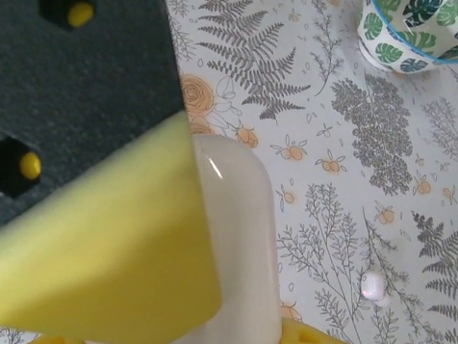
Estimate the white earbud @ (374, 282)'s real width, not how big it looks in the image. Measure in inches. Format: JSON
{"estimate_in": 0.7}
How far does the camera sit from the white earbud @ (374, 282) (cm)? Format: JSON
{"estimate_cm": 27.3}
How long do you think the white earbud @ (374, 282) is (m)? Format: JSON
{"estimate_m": 0.025}
